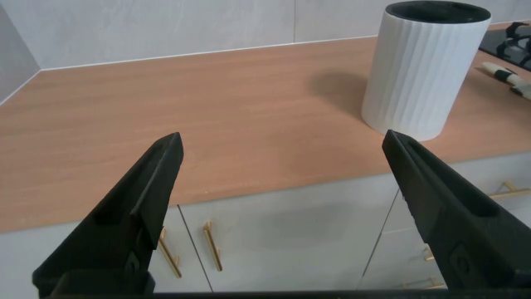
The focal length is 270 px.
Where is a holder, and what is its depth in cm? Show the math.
Position in the image: (424, 71)
Edges: (374, 57), (464, 77)
Apparent size = sqrt((464 - 374)**2 + (77 - 57)**2) = 92 px
Real size ~ 13.7 cm
Depth = focal length * real size / apparent size = 270 * 13.7 / 92 = 40.2 cm
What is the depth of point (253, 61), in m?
0.770
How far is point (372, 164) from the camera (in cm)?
42.8
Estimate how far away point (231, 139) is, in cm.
48.9
